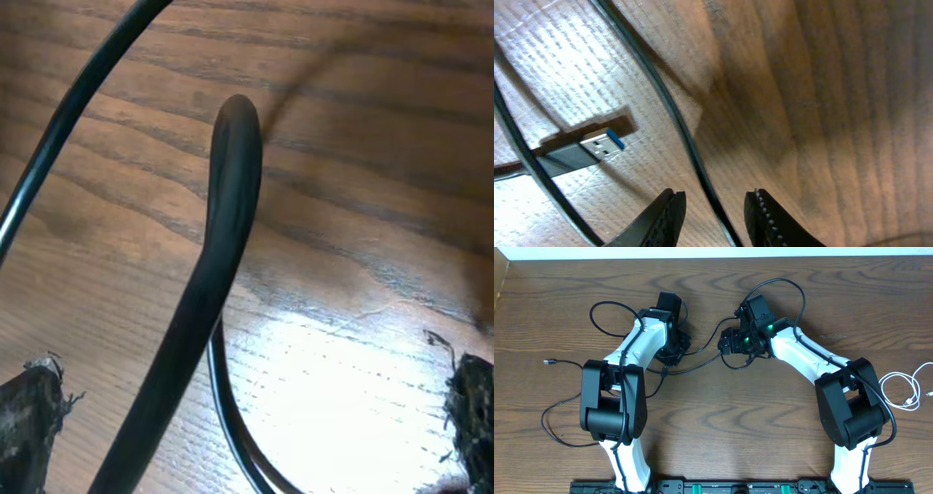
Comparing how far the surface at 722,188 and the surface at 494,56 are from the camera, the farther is the surface at 722,188.
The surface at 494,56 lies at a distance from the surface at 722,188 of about 4.4 in.
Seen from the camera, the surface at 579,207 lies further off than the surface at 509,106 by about 1.1 in.
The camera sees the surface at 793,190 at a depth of 5.0 in.
